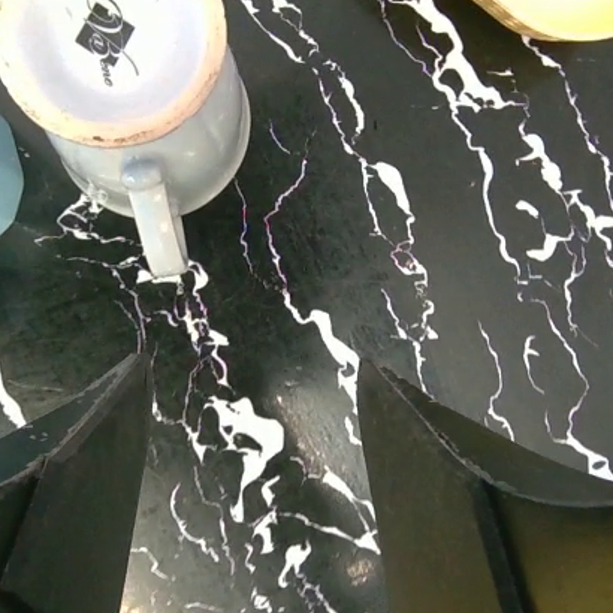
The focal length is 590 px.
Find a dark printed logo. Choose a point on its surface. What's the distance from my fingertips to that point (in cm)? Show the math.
Where the fingertips would meet: pixel (253, 371), depth ≈ 14.9 cm
Dark printed logo: pixel (106, 33), depth ≈ 17.0 cm
Ahead = object depth - fingertip depth = 17.0 - 14.9 = 2.1 cm
Right of the fingertips ≈ -4.3 cm
Down from the fingertips ≈ -9.6 cm
Total distance = √(ahead² + right² + down²) = √(2.1² + (-4.3)² + (-9.6)²) = 10.7 cm
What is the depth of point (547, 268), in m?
0.27
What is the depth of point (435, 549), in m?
0.08
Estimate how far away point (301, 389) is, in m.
0.27
